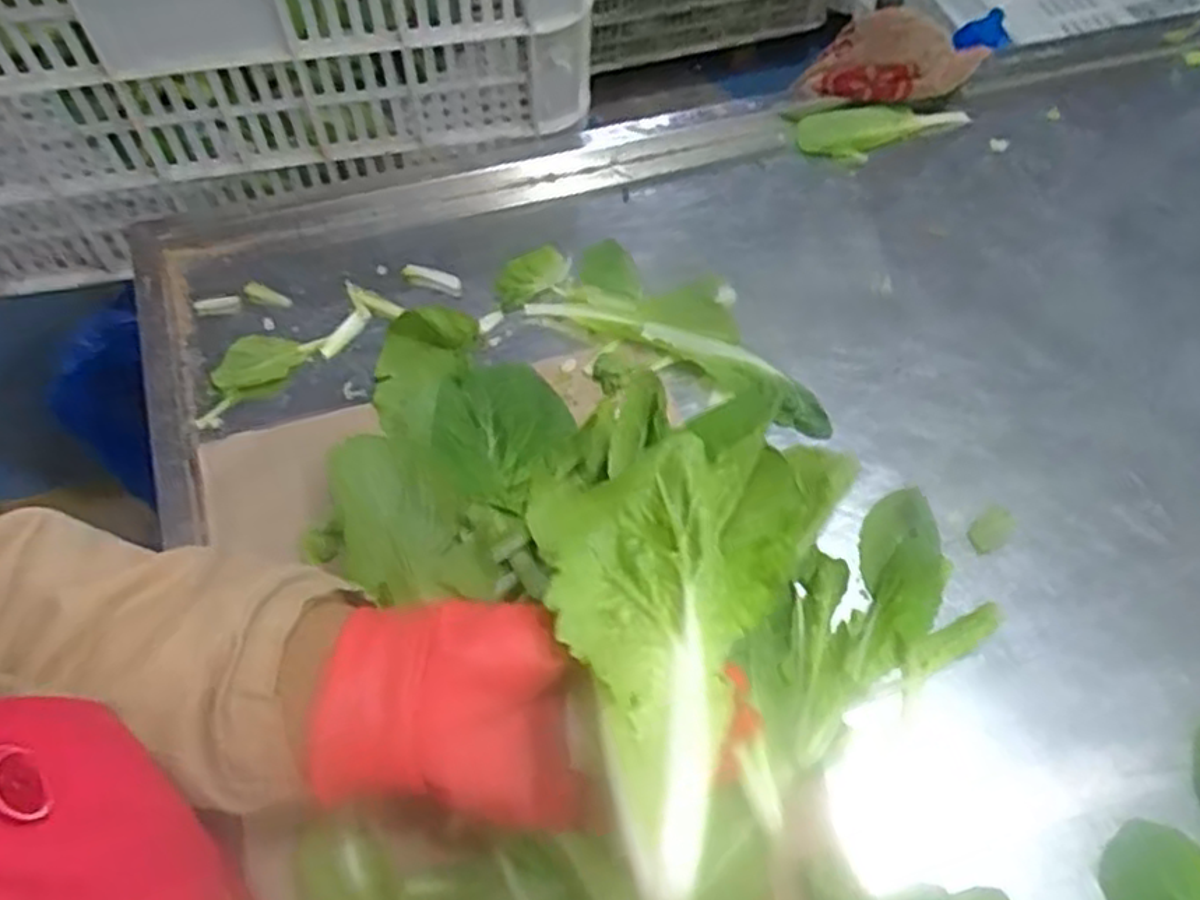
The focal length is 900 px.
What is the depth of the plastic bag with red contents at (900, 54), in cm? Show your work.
Edge pixels: (795, 96), (1002, 11)
Physical size ≈ 17.1 cm
Apparent size = √((1002 - 795)² + (96 - 11)²) = 224 px
Depth = focal length × physical size / apparent size = 900 × 17.1 / 224 = 68.7 cm
